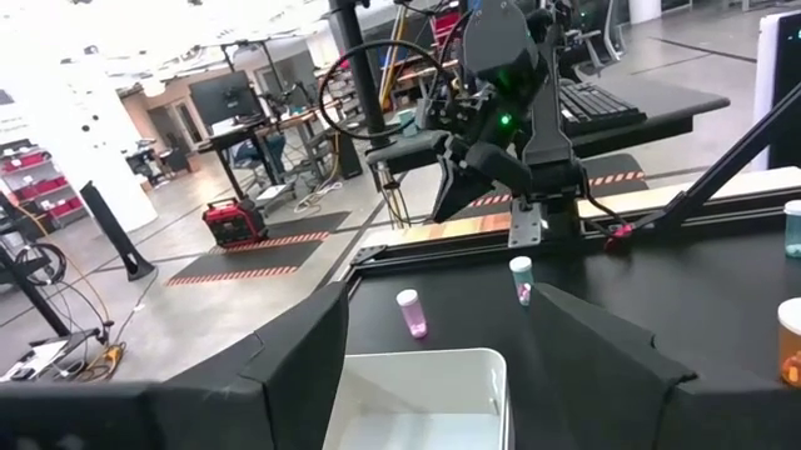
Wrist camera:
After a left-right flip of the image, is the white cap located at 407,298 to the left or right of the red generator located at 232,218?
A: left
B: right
A
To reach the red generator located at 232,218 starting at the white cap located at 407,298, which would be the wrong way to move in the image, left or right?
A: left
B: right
B
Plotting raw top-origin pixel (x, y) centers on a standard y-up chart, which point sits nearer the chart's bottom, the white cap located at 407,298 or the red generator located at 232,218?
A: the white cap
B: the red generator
B
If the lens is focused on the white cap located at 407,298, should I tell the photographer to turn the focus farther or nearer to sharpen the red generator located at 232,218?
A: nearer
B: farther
B
